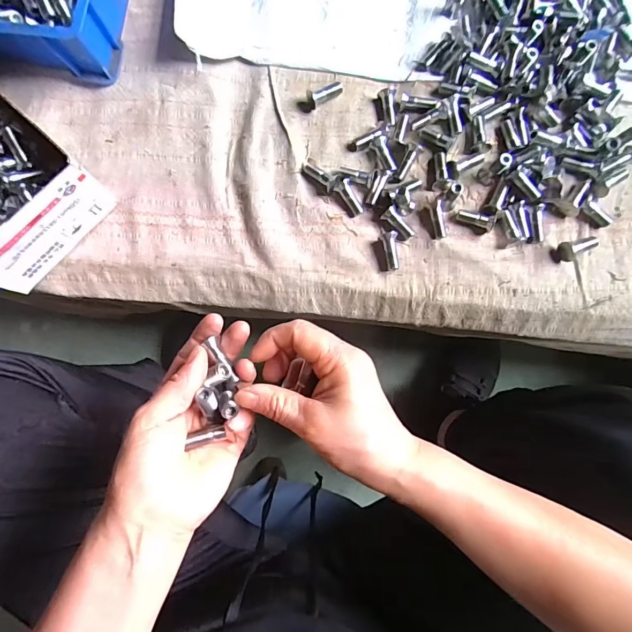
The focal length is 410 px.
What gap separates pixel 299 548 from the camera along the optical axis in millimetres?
420

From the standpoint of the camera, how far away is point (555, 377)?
2.069ft

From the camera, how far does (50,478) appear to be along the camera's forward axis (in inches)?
12.99

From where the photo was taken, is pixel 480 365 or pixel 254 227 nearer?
pixel 254 227

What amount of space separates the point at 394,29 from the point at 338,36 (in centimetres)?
6.0

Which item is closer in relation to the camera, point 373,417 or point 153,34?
point 373,417

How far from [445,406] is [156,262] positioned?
46.9 cm

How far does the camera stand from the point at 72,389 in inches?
15.25

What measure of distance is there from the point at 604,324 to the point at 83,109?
57.4 centimetres

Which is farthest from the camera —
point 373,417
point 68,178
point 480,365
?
point 480,365

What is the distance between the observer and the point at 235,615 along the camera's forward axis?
12.31 inches

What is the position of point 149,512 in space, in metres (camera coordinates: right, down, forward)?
(-0.095, 0.112, 0.232)

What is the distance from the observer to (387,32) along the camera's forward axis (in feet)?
1.401

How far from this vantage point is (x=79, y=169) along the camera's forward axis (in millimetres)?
338

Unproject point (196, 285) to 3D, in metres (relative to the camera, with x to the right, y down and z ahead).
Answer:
(-0.119, -0.030, 0.404)

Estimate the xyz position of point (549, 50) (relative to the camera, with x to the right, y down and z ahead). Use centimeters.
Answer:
(23.2, -26.4, 40.5)

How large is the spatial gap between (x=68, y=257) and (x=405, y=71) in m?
0.389

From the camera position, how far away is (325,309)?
0.412 meters

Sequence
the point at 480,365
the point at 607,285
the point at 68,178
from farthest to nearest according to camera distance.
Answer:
the point at 480,365 > the point at 607,285 > the point at 68,178

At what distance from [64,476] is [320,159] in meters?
0.367

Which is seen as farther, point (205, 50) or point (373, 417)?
point (205, 50)

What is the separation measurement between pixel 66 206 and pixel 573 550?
44.2 cm

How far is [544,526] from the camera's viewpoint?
9.19 inches
